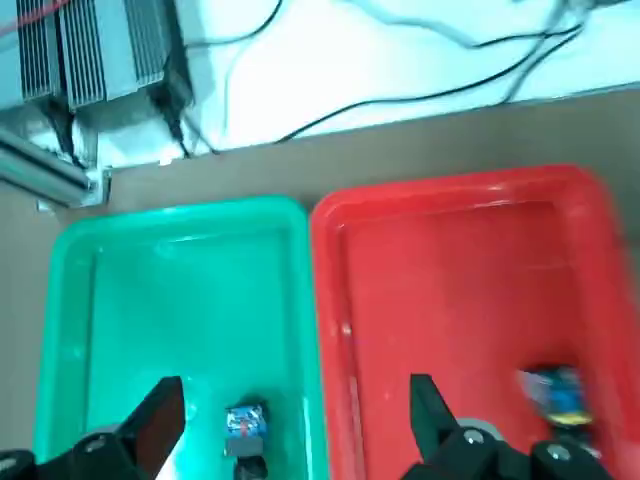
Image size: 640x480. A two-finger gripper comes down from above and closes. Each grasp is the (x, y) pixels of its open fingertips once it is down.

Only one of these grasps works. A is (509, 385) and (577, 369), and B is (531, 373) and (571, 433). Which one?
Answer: A

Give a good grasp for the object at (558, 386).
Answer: [[512, 403], [588, 394]]

